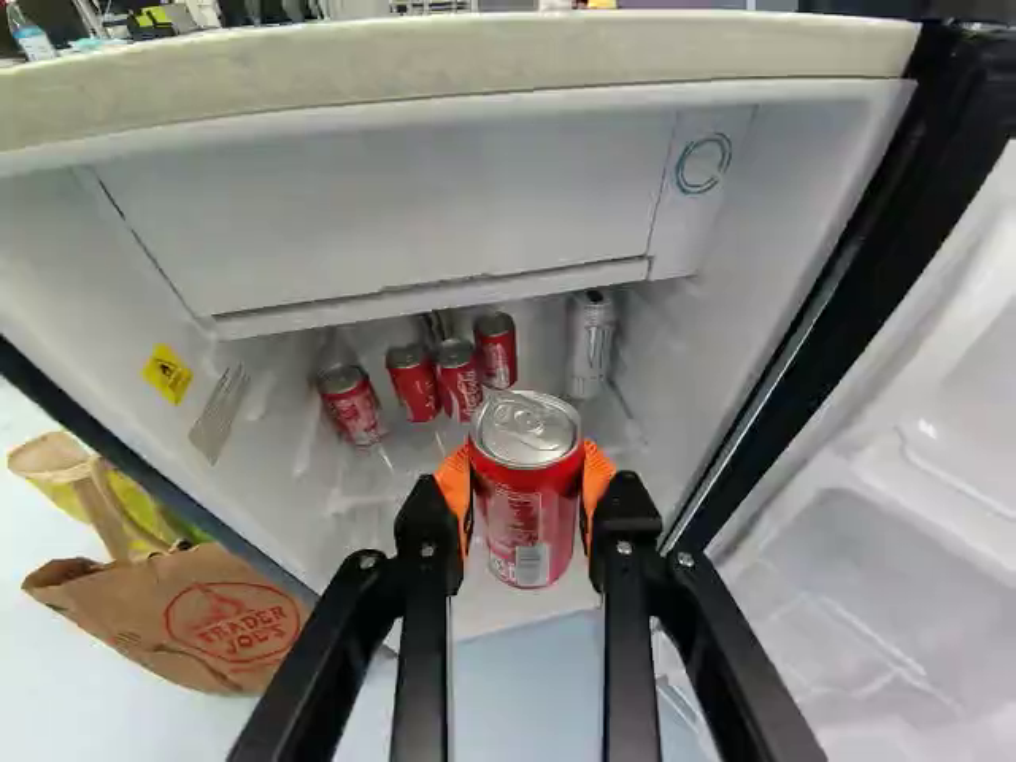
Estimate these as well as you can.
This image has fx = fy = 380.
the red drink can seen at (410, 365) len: 100 mm
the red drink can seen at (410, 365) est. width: 49 mm
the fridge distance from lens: 226 mm
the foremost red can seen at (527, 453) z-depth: 169 mm
